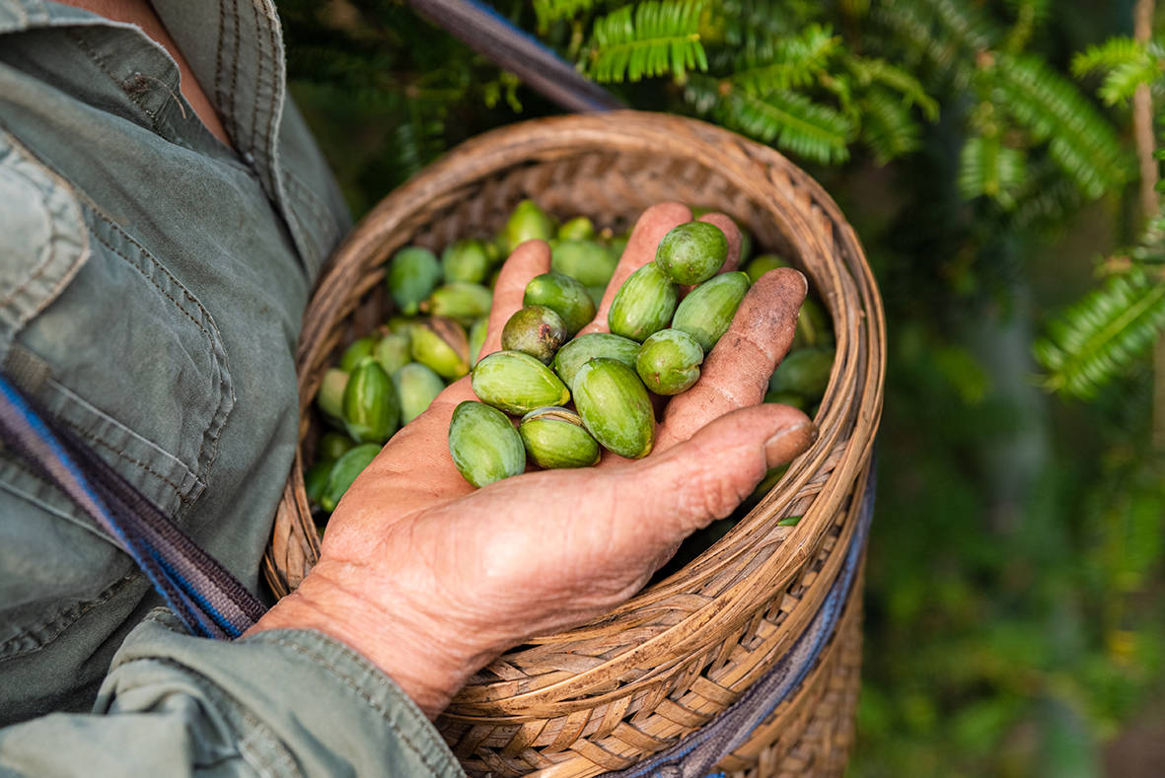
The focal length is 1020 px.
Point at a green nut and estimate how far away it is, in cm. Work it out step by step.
Pixel: (616, 406)
Opposite edges: (590, 361), (642, 457)
Size in the image = √((642 − 590)² + (457 − 361)²) = 109 px
Actual size ≈ 3.3 cm
Distance = focal length × actual size ÷ size in the image = 1020 × 3.3 ÷ 109 = 30.9 cm
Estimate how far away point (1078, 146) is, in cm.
41.9
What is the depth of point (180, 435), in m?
0.298
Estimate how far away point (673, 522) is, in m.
0.263
